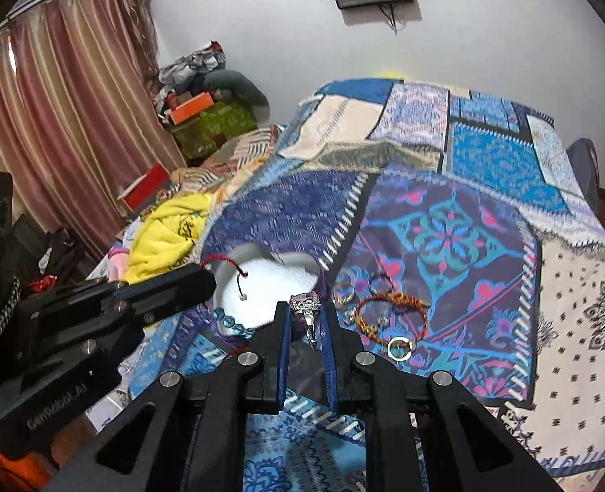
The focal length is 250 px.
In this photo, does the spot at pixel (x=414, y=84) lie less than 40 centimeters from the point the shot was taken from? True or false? False
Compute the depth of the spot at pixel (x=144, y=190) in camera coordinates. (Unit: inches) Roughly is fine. 41 inches.
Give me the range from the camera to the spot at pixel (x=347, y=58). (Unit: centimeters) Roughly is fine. Approximately 112 centimeters.
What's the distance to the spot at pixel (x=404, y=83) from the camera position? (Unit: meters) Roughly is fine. The spot at pixel (x=404, y=83) sits about 0.59 meters away.
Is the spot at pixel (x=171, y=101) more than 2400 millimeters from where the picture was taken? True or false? False
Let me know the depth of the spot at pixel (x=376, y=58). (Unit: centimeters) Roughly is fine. About 105 centimeters from the camera.
